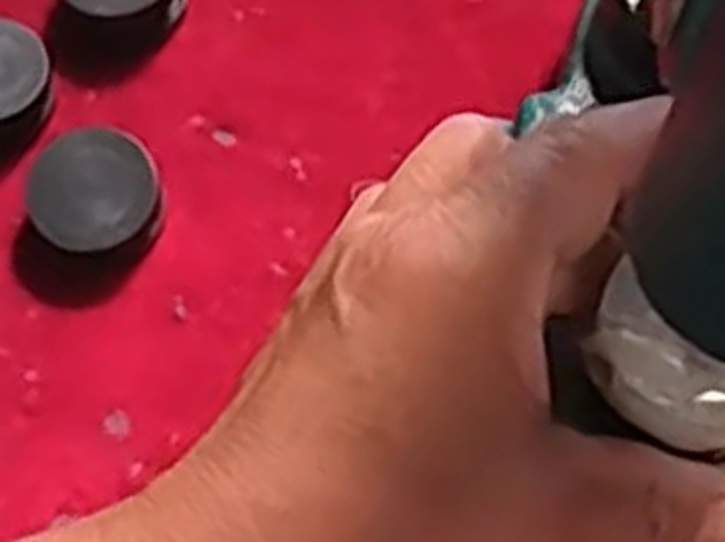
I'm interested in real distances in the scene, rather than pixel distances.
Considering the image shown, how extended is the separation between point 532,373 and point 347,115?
0.14 m

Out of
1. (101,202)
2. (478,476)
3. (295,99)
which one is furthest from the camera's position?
(295,99)

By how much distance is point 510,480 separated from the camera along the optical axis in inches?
9.71

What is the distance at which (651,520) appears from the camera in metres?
0.27

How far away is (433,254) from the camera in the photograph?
24.9 centimetres

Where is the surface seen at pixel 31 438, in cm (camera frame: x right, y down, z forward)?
(-8.1, 4.1, 34.1)

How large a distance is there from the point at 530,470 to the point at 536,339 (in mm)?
25

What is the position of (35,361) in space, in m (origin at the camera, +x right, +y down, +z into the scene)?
(-0.082, 0.023, 0.348)

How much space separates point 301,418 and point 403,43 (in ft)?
0.55

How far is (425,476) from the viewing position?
23.6 centimetres

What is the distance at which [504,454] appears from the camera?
24.7 centimetres

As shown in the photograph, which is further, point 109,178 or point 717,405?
point 109,178

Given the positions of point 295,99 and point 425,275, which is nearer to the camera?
point 425,275

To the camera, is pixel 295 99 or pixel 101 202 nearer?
pixel 101 202

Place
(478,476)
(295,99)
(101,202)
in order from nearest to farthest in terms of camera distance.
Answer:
(478,476), (101,202), (295,99)

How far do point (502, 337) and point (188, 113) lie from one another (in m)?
0.15

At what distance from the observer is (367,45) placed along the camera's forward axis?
0.39 meters

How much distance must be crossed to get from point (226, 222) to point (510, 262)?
127 mm

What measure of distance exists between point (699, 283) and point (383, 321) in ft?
0.19

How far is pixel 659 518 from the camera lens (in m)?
0.27

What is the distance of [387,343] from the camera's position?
0.807 ft

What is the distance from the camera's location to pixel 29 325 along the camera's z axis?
0.35 meters

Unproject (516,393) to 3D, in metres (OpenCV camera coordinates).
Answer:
(0.028, 0.022, 0.255)
